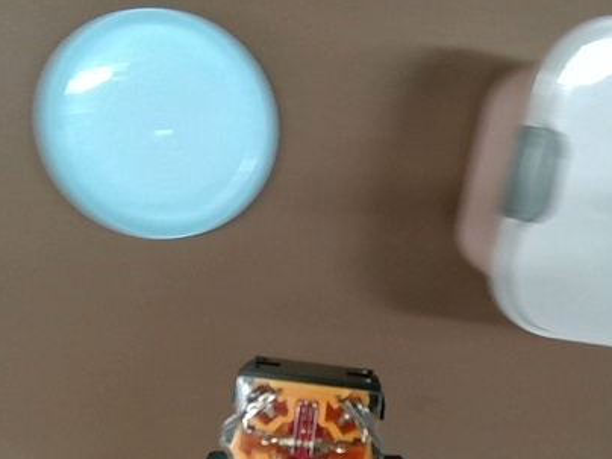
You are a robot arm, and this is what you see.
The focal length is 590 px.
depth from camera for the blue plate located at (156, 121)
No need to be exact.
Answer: About 50 centimetres
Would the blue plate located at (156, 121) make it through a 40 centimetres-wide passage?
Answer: Yes
